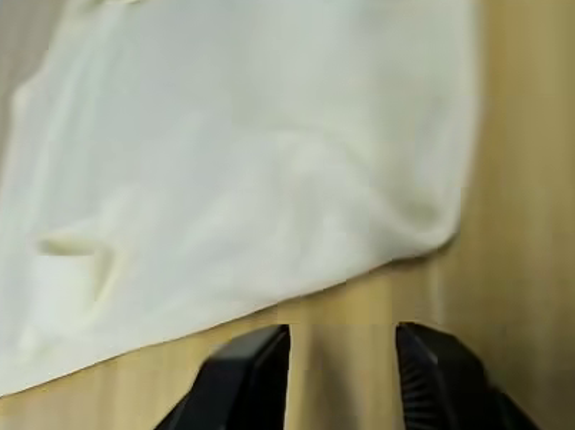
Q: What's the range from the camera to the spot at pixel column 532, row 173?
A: 109 millimeters.
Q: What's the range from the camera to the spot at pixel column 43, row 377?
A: 230 millimeters.
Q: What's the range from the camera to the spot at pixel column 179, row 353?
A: 173 millimeters.
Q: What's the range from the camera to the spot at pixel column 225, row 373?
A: 69 millimeters.
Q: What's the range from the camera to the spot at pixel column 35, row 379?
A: 236 millimeters.
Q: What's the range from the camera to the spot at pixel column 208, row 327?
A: 162 millimeters.
